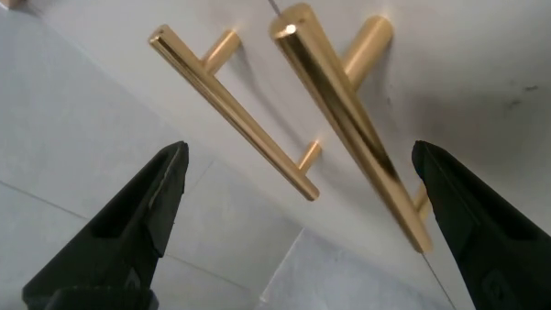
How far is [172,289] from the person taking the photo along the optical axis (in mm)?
611

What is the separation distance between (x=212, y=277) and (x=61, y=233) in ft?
1.037

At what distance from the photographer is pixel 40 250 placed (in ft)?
1.474

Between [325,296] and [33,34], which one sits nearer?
[33,34]

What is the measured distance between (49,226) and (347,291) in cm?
61.8

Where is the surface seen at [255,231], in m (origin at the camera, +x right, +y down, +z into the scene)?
(-0.046, 0.181, 0.703)

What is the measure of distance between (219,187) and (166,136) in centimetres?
15.4

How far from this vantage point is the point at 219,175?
1.973 feet

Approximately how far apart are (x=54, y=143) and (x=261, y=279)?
1.815 feet

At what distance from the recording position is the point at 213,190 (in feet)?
1.976

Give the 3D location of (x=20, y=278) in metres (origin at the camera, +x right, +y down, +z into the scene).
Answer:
(-0.377, 0.183, 0.444)

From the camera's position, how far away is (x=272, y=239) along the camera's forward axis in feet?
2.444

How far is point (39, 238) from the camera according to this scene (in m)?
0.444

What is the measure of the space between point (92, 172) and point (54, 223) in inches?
3.57

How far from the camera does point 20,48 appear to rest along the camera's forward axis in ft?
1.228

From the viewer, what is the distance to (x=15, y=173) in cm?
40.5

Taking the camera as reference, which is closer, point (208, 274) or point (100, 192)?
point (100, 192)

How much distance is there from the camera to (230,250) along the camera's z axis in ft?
2.210

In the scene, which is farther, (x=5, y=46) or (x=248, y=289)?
(x=248, y=289)

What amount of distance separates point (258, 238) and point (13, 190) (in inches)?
18.38

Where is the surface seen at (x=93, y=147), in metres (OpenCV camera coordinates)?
(-0.274, -0.012, 0.454)
